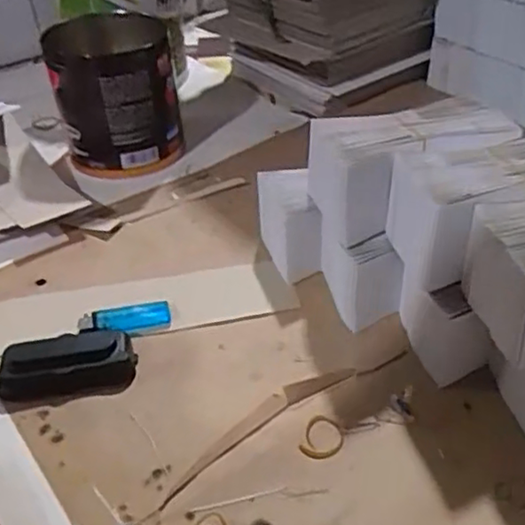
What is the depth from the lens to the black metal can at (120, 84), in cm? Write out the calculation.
Edges: (99, 13), (128, 176)
Physical size parallel to the image plane ~ 20.4 cm
Apparent size = sqrt((128 - 99)**2 + (176 - 13)**2) = 166 px
Focal length ~ 650 px
Depth = focal length * physical size / apparent size = 650 * 20.4 / 166 = 79.9 cm
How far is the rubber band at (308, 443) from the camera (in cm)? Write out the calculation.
Edges: (331, 418), (315, 459)
Physical size parallel to the image plane ~ 3.3 cm
Apparent size = sqrt((331 - 315)**2 + (459 - 418)**2) = 44 px
Depth = focal length * physical size / apparent size = 650 * 3.3 / 44 = 48.8 cm
